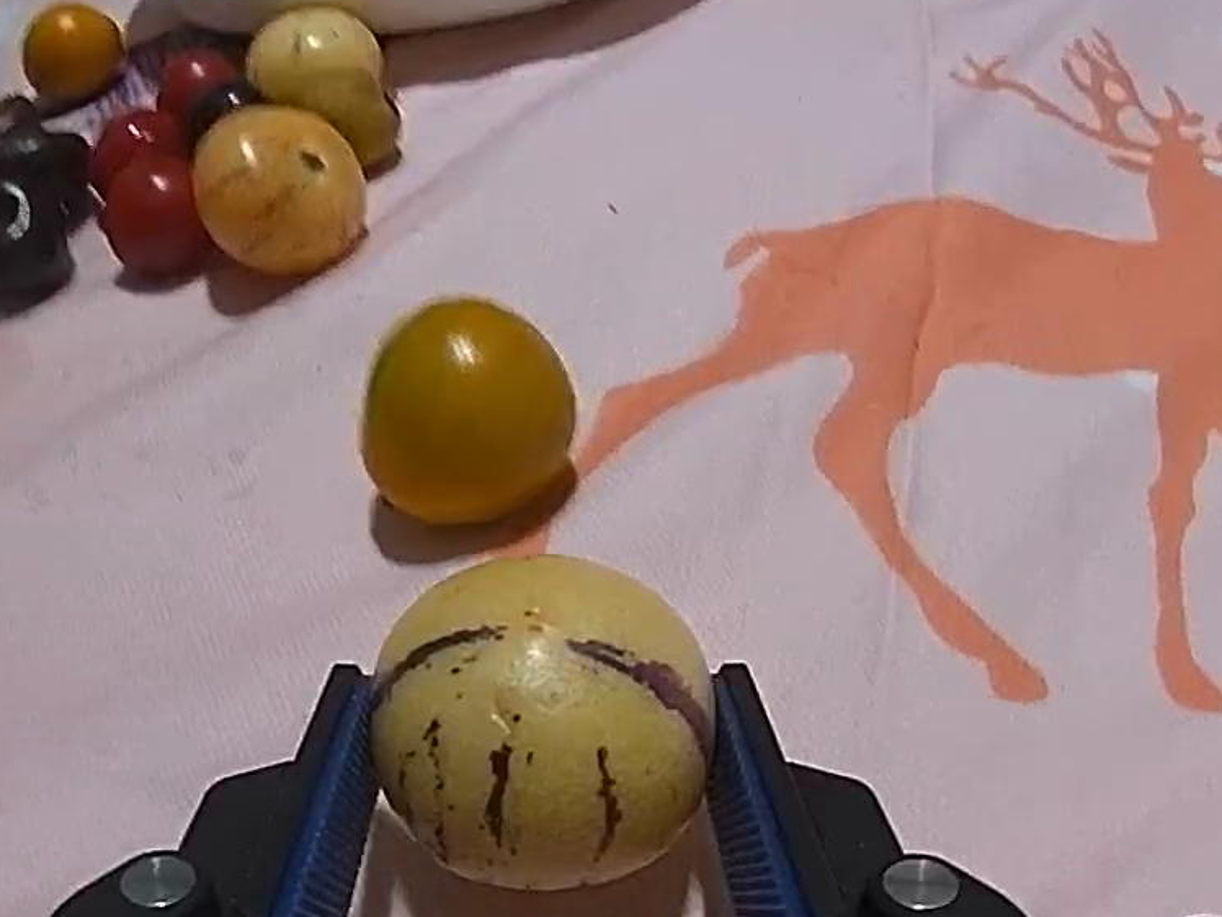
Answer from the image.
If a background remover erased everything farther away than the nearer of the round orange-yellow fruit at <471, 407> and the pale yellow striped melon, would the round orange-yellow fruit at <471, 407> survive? No
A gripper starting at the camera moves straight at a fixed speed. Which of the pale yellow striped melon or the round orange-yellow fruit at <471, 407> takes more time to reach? The round orange-yellow fruit
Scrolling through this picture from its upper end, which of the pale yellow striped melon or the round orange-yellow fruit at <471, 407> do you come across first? The round orange-yellow fruit
